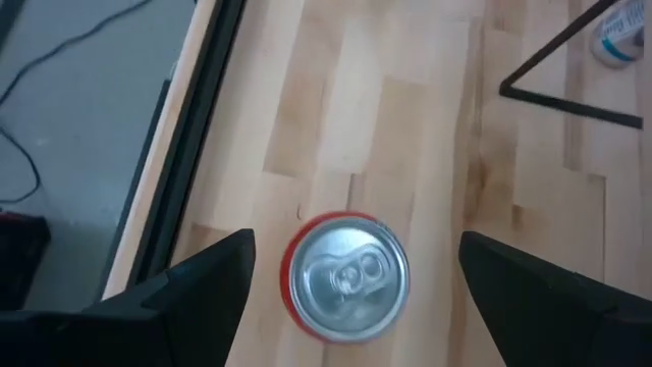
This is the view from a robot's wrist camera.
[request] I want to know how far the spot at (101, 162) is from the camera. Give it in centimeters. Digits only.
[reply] 117.2
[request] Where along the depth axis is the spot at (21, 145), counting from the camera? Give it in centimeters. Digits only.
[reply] 115.7
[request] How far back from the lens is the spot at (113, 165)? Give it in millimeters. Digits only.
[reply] 1177
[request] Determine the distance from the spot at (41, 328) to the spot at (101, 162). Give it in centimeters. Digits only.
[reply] 138.6
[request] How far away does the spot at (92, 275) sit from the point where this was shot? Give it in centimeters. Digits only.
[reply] 108.2
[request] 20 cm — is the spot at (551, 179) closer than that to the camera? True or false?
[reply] False.
